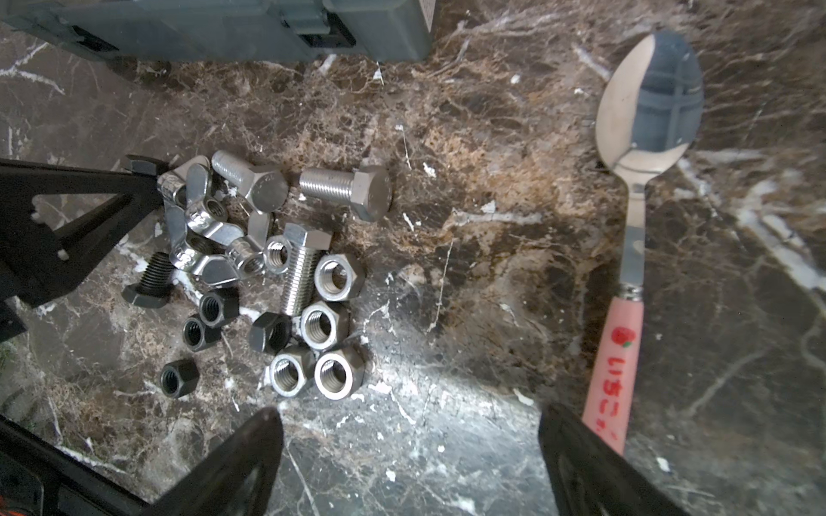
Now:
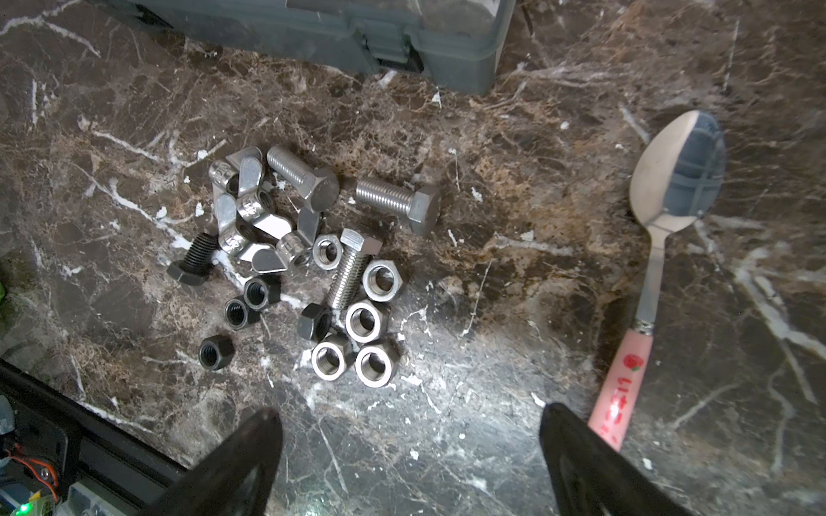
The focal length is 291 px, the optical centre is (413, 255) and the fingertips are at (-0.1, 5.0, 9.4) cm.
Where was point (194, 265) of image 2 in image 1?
[151, 286]
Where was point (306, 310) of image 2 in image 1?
[258, 320]
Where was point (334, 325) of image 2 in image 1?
[294, 335]
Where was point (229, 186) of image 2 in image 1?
[177, 199]
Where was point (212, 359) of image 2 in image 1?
[173, 385]
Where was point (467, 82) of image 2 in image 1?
[398, 44]
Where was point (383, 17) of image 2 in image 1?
out of view
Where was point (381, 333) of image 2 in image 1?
[340, 337]
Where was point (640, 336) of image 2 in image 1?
[628, 304]
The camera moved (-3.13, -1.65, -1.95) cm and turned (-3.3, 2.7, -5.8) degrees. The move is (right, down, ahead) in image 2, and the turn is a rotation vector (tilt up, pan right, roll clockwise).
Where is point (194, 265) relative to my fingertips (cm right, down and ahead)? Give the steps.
Match in image 1: (151, 286)
Lens distortion: small
With the camera's turn undone = (151, 286) rotated by (3.3, -2.7, 5.8) degrees = (125, 242)
Shift in x = 125 − 194 = -69 px
Pixels from centre = 125 − 413 = -288 px
Depth = (focal length × move right − pixels from centre × move ahead) / shift = (291 × (-3.13) − (-288) × (-1.95)) / (-69) = (-910.83 − 561.6) / (-69) = -1472.43 / (-69) = 21.3 cm
Right of the camera = (x − centre x) × depth / focal length = (194 − 413) × 21.3 / 291 = -16.0 cm
Down from the camera = (y − centre y) × depth / focal length = (265 − 255) × 21.3 / 291 = 0.7 cm
From the fingertips = (right, down, depth) − fingertips = (-16.0, 0.7, 21.3) − (-0.1, 5.0, 9.4) = (-15.9, -4.3, 11.9) cm
If I closed now, would that point be between the fingertips? no
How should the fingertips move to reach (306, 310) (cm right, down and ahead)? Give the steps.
Match in image 1: (258, 320)
Lens distortion: small
With the camera's turn undone = (258, 320) rotated by (3.3, -2.7, 5.8) degrees = (236, 287)
Shift in x = 236 − 306 = -70 px
Pixels from centre = 236 − 413 = -177 px
Depth = (focal length × move right − pixels from centre × move ahead) / shift = (291 × (-3.13) − (-177) × (-1.95)) / (-70) = (-910.83 − 345.15) / (-70) = -1255.98 / (-70) = 17.9 cm
Right of the camera ≈ -6.6 cm
Down from the camera ≈ 3.2 cm
From the fingertips = (right, down, depth) − fingertips = (-6.6, 3.2, 17.9) − (-0.1, 5.0, 9.4) = (-6.5, -1.8, 8.5) cm
If I closed now, would that point be between the fingertips? no
